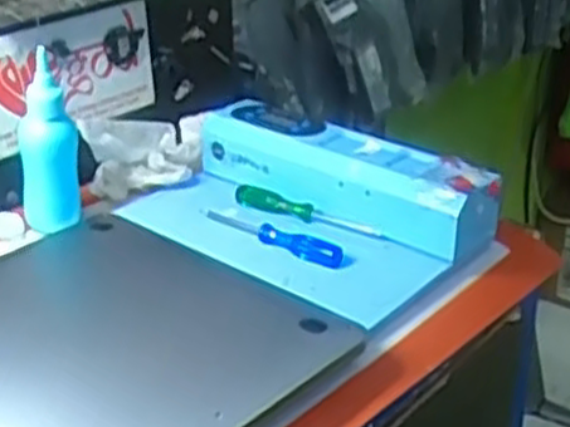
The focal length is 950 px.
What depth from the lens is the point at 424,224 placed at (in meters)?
0.56

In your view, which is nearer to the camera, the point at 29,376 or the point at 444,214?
the point at 444,214

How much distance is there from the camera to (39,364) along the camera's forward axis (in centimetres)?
61.1

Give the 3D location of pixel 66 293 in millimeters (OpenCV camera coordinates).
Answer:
(-138, 50, 602)

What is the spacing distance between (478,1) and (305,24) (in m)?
0.34

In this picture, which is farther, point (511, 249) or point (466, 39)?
point (466, 39)

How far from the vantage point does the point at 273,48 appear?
927 mm

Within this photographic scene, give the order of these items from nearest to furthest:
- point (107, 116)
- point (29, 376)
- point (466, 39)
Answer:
point (29, 376)
point (107, 116)
point (466, 39)

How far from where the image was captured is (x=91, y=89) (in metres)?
0.66

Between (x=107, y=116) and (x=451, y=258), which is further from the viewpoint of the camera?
(x=107, y=116)

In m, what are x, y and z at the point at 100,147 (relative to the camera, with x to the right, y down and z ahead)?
(-0.124, -0.044, 0.641)

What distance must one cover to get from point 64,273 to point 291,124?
0.18 meters

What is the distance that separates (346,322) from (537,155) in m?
1.39

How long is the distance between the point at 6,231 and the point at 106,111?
0.378 feet

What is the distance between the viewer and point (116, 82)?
26.52 inches

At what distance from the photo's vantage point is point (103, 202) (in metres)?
0.65

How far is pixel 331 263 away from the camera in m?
0.56

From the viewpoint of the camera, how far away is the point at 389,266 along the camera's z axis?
1.867ft

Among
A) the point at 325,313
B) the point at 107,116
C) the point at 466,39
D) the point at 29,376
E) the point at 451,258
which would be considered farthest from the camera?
the point at 466,39

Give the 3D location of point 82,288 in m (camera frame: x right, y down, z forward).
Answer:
(-0.128, 0.047, 0.602)

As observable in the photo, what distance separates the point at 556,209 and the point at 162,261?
1568 mm

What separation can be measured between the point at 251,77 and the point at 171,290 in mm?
369

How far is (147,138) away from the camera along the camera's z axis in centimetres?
71.0
